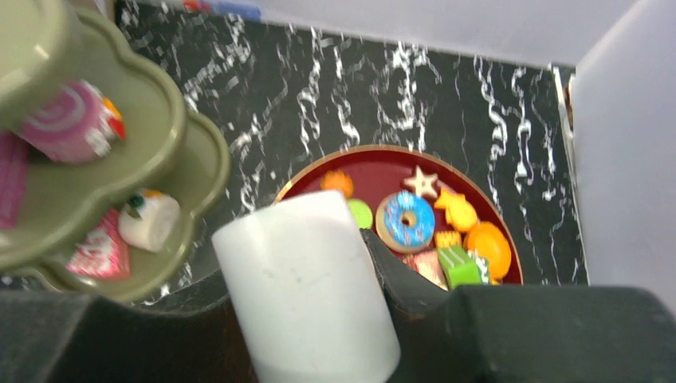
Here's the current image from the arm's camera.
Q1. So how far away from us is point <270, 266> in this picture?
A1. Around 8.2 cm

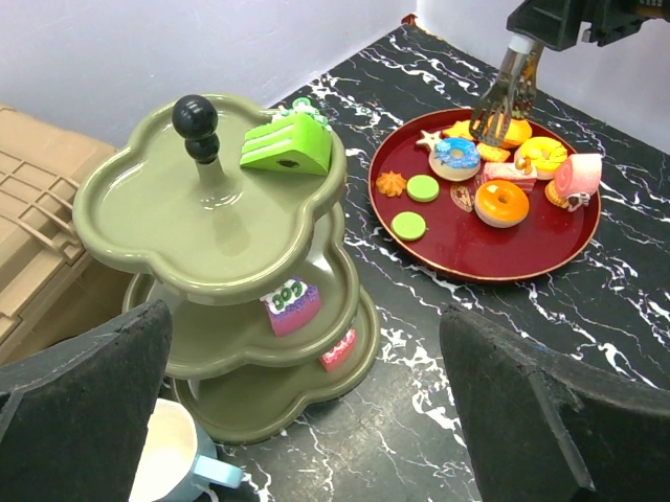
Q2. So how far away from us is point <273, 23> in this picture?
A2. Around 70.0 cm

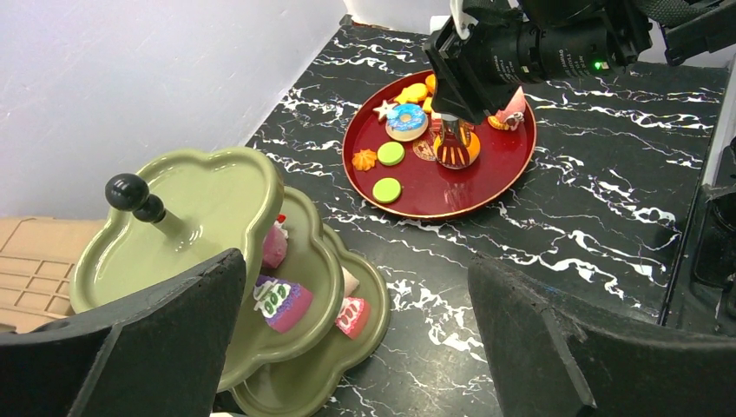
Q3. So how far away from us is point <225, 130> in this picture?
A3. Around 72.6 cm

